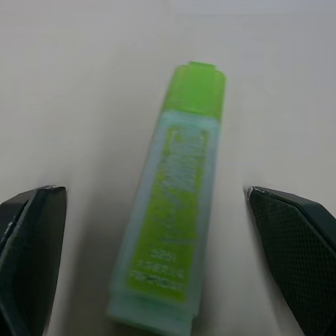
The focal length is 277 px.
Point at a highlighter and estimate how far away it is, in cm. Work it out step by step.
Position in the image: (175, 196)
Edge pixels: (136, 192), (211, 203)
Apparent span = √((211 - 136)² + (203 - 192)²) = 76 px
Physical span ≈ 2.4 cm
Distance from the camera = focal length · physical span / apparent span = 277 · 2.4 / 76 = 8.7 cm
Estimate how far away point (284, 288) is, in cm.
7.5
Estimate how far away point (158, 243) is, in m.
0.078
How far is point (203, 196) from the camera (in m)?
0.088
